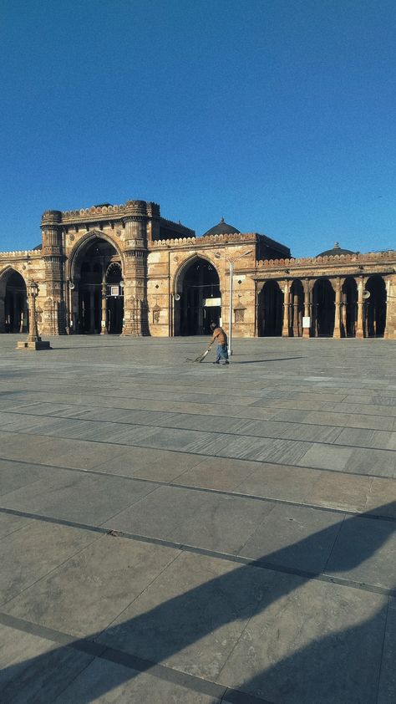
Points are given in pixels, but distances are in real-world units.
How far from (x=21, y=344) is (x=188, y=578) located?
24853 millimetres

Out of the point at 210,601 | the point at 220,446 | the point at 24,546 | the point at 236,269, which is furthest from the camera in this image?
the point at 236,269

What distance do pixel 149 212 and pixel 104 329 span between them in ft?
42.7

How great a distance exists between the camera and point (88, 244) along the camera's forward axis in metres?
46.7

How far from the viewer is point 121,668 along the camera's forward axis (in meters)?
2.24

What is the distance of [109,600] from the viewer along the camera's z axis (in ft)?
9.04

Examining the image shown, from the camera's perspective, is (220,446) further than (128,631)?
Yes

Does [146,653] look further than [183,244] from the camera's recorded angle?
No

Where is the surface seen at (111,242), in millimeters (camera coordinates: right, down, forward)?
(-8158, -10366, 45094)

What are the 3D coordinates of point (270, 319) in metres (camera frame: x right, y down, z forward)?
(7.06, -3.14, 46.72)

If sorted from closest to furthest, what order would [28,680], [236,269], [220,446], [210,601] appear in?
1. [28,680]
2. [210,601]
3. [220,446]
4. [236,269]

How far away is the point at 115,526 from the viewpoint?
3.71 metres

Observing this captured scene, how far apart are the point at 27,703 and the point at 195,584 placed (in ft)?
3.73

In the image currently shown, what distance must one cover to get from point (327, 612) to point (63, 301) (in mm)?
47130

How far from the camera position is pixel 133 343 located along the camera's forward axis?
3256 cm

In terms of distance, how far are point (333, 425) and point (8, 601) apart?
5.44 metres

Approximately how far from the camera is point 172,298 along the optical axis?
44125mm

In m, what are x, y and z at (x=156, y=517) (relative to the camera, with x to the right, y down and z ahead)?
(-0.34, 1.35, 3.90)

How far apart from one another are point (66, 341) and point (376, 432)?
30.9m

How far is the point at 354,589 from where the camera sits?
285 centimetres

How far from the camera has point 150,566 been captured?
3125 millimetres

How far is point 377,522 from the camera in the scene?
3.76m

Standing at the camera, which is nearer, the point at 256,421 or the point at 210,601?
the point at 210,601
